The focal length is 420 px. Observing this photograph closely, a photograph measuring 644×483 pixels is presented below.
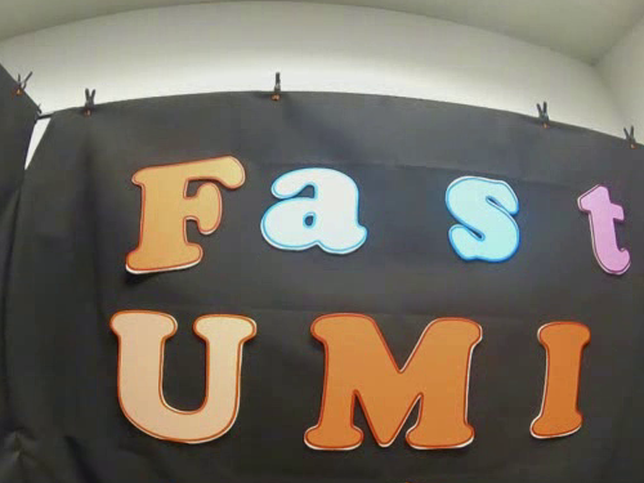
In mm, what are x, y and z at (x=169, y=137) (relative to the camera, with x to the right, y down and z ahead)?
(-373, -312, 962)

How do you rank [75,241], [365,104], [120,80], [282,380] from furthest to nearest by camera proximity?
[120,80] > [365,104] > [75,241] > [282,380]

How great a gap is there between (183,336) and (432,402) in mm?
503

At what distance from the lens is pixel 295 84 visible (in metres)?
1.121

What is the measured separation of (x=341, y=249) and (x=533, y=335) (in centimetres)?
45.1

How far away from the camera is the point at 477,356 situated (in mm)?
737

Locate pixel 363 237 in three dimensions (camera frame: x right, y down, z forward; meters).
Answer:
(0.086, -0.010, 0.837)

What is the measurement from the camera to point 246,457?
0.657m

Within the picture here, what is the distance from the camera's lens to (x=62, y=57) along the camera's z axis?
174.4 cm

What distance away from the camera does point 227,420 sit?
68.0 cm

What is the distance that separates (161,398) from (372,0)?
2.342 metres

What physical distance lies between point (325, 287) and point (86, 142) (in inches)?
30.05

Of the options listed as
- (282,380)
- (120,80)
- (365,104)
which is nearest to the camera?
(282,380)

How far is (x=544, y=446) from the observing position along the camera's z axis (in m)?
0.671

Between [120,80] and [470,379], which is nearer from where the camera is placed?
[470,379]

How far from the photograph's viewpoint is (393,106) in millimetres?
1020

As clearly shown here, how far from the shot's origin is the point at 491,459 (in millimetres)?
672

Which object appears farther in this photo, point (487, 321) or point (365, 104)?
point (365, 104)

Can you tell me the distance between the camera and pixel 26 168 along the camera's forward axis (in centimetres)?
86.5

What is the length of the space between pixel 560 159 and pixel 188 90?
1046 millimetres

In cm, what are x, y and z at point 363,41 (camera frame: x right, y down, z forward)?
(21.3, -105.9, 169.8)

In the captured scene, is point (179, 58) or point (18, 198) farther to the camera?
point (179, 58)

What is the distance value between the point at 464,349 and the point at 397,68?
4.640 feet
